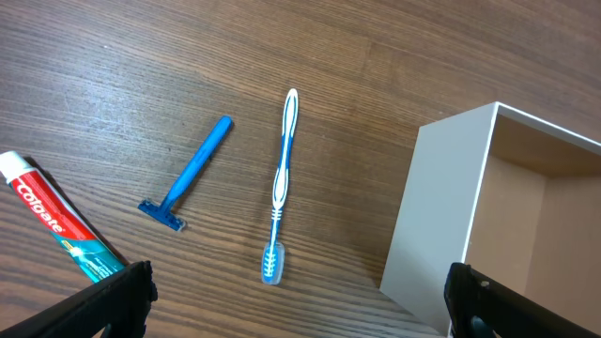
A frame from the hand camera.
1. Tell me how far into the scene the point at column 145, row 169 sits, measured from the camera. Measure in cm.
Approx. 27.6 cm
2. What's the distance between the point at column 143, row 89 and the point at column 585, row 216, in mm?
Approx. 461 mm
